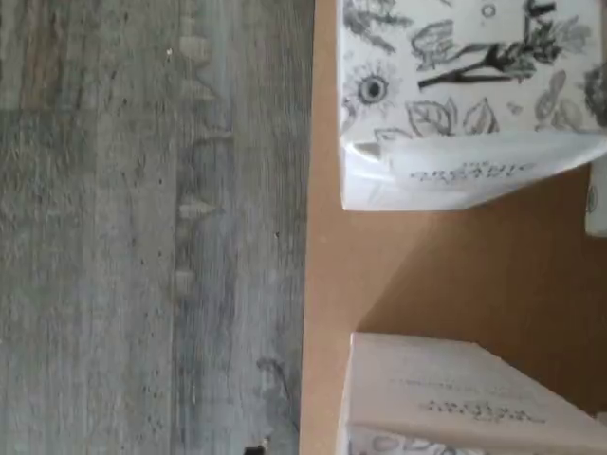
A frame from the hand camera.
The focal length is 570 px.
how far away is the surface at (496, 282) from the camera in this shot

About 30.1 cm

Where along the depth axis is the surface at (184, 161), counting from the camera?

About 38.5 cm

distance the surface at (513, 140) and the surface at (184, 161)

About 29.3 cm

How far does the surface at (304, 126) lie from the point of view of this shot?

About 38.3 cm

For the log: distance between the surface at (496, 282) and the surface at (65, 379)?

About 28.1 cm

